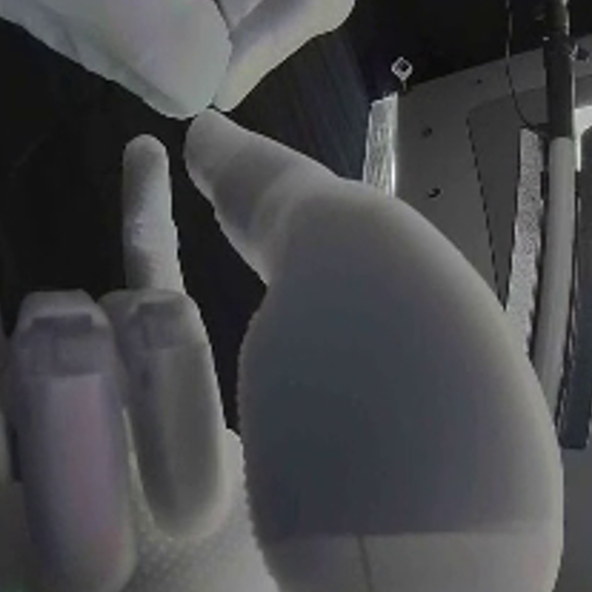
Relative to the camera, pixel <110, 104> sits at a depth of 0.71 metres.
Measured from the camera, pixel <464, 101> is 2.45 metres away.
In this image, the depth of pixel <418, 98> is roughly 2.70 metres.
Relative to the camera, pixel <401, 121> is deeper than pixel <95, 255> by 1.96 metres.
